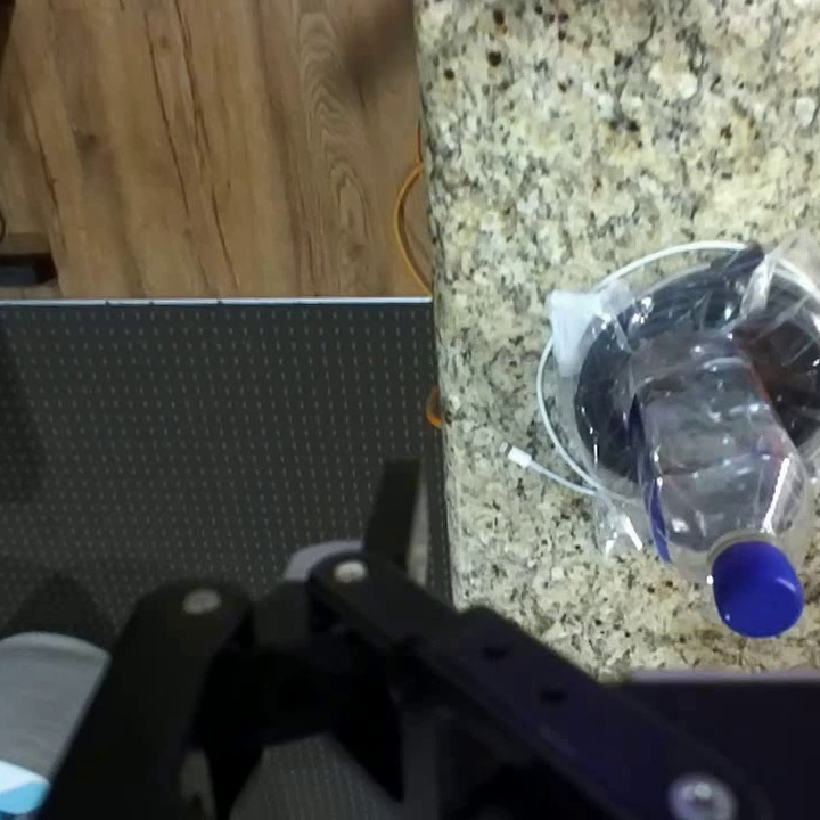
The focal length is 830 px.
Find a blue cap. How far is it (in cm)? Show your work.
Pixel: (755, 582)
Endpoints: (747, 541), (766, 637)
Size in the image = √((766 - 747)² + (637 - 541)²) = 98 px
True size ≈ 3.4 cm
Distance = focal length · true size / size in the image = 830 · 3.4 / 98 = 28.8 cm
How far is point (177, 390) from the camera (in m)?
1.451
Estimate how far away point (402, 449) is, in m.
1.480
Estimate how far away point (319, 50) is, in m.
1.176
